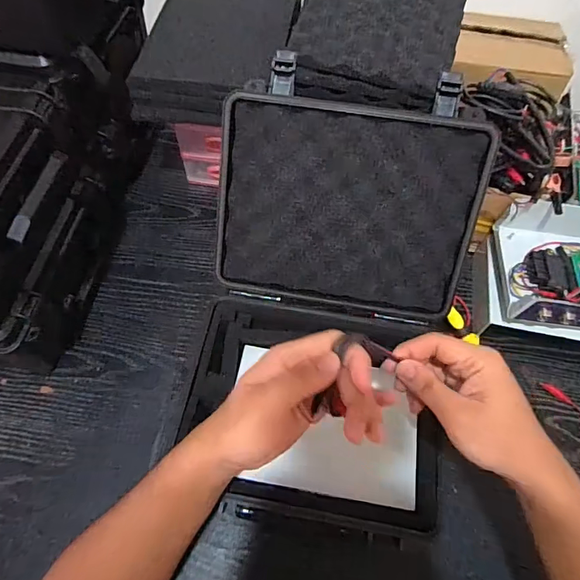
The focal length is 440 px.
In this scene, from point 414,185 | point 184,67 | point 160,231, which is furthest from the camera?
point 160,231

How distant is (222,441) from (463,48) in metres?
0.960

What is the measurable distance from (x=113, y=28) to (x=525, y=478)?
673mm

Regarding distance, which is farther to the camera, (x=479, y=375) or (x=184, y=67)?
(x=184, y=67)

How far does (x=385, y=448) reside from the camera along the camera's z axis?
47.2cm

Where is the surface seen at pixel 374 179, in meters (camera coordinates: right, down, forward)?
(0.091, -0.118, 0.467)

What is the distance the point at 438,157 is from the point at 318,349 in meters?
0.265

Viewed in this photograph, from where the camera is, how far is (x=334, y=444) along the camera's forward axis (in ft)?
1.574

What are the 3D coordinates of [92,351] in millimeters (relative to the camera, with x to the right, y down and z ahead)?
(-264, 83, 582)

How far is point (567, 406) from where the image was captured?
550 millimetres

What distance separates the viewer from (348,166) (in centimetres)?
46.6

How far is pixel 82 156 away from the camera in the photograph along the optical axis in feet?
1.915

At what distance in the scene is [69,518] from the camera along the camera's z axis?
19.44 inches

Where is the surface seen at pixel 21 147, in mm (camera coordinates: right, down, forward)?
(-280, -149, 452)

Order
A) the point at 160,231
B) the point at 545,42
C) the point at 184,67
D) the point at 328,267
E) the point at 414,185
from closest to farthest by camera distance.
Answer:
the point at 414,185, the point at 328,267, the point at 184,67, the point at 160,231, the point at 545,42

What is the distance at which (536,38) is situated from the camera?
90.9cm

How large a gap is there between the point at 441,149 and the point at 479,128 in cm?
3.8

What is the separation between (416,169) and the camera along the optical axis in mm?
455

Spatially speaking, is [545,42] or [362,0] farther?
[545,42]

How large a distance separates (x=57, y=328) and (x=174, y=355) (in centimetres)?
15.4

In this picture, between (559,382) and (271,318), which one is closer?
(271,318)

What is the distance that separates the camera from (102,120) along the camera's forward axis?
60.2cm

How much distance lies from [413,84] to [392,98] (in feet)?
0.093
